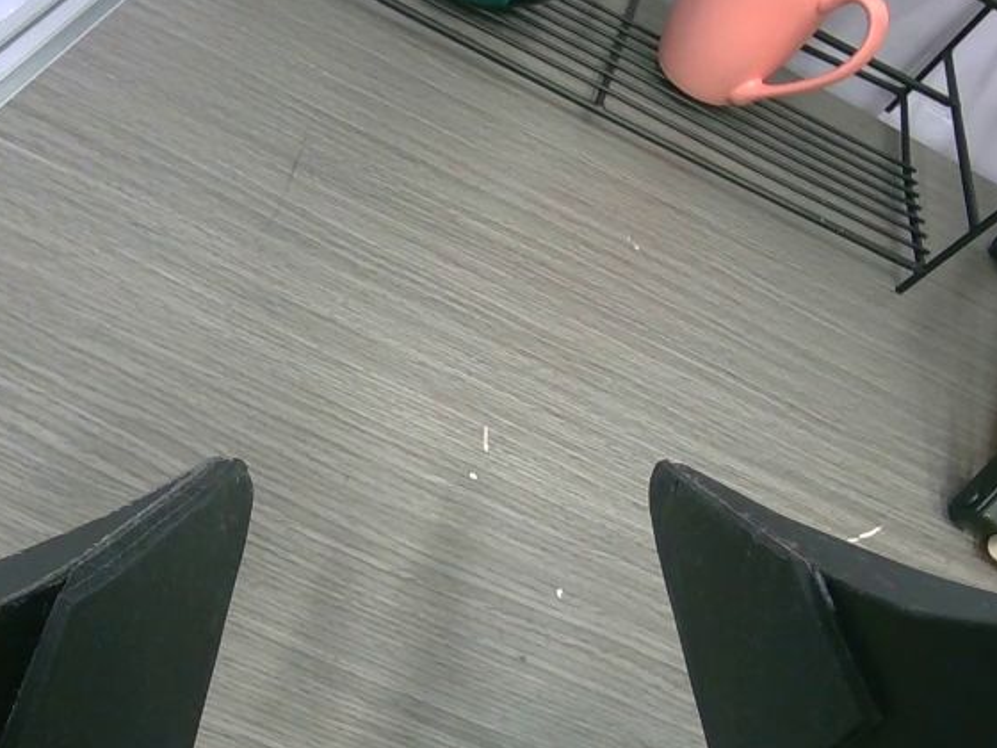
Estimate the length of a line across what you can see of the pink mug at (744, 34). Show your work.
Real size ~ 11.0 cm
Edges: (664, 34), (883, 34)
Size in the image = 883 - 664 = 219 px
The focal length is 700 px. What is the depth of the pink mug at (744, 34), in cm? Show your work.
Distance from the camera = focal length * real size / size in the image = 700 * 11.0 / 219 = 35.2 cm
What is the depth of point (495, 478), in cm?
27.8
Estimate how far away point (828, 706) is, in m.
0.08
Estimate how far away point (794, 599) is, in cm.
9.2
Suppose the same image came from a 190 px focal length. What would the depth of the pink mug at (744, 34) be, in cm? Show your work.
Distance from the camera = focal length * real size / size in the image = 190 * 11.0 / 219 = 9.5 cm
